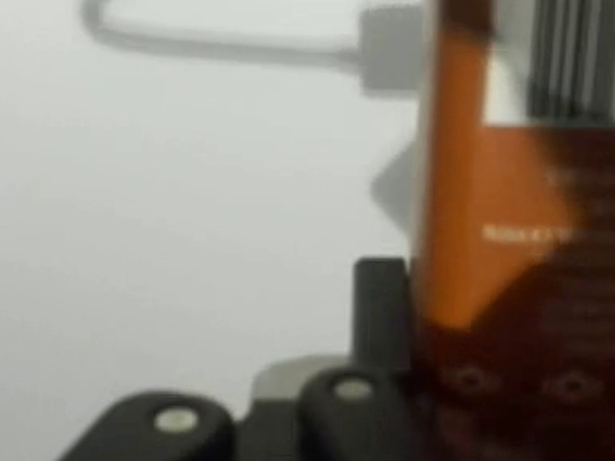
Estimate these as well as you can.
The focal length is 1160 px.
Work out which of the point at (381, 168) and the point at (568, 425) is closer to the camera.
Answer: the point at (568, 425)
For this image, determine the depth of the point at (571, 257).
Answer: 4.9 inches
At what distance from the camera does the point at (10, 369) appear?
Answer: 20.6 inches
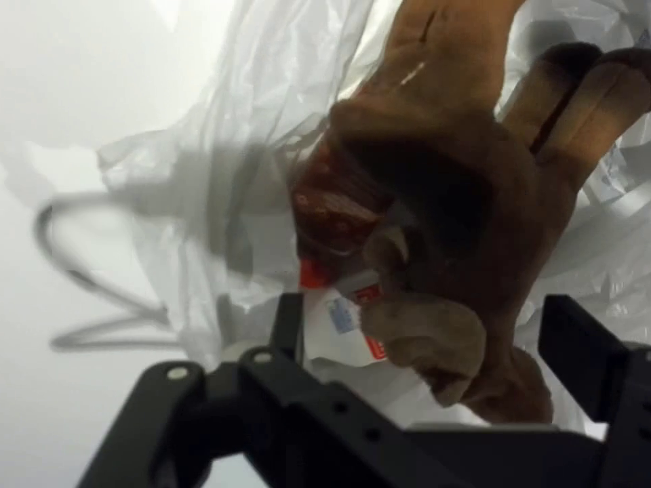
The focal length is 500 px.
Work out which of the point at (463, 245) and the point at (97, 209) is closer to the camera.
Answer: the point at (463, 245)
For this image, determine the depth of the point at (162, 242).
Answer: 11.0 inches
At what distance from the camera does the point at (161, 344) appear?
Answer: 12.2 inches
